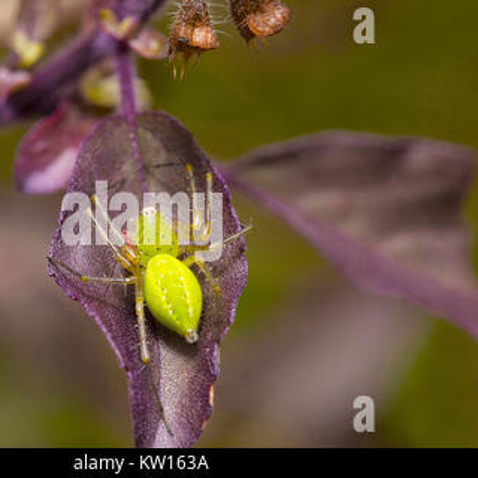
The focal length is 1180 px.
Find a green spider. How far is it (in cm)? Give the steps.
Location: (165, 269)
Opposite edges: (147, 362), (187, 165)
Apparent size = sqrt((187 - 147)**2 + (362 - 165)**2) = 201 px
Real size ~ 1.6 cm
Distance = focal length * real size / apparent size = 1180 * 1.6 / 201 = 9.4 cm
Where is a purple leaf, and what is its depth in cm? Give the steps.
Location: (112, 305)
Opposite edges: (121, 117), (175, 445)
Apparent size = sqrt((175 - 121)**2 + (445 - 117)**2) = 332 px
Real size ~ 2.5 cm
Distance = focal length * real size / apparent size = 1180 * 2.5 / 332 = 8.9 cm
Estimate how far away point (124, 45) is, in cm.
10.4
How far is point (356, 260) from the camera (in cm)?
11.5
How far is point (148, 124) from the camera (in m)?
0.097
